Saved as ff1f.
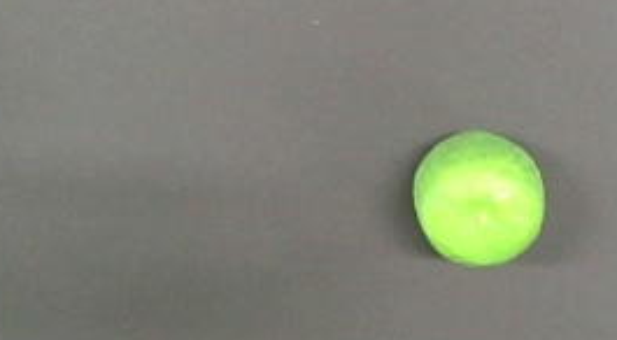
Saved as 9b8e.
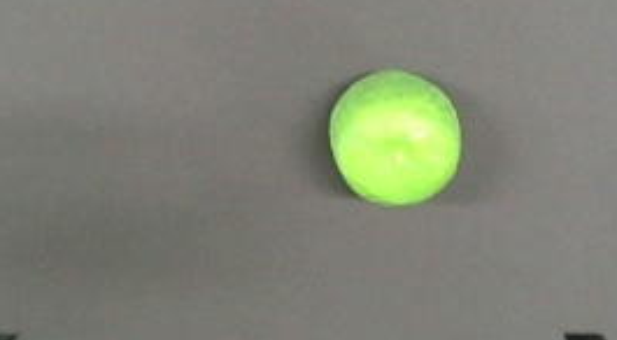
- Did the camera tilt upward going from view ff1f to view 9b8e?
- No.
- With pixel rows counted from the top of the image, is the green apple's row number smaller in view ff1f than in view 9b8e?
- No.
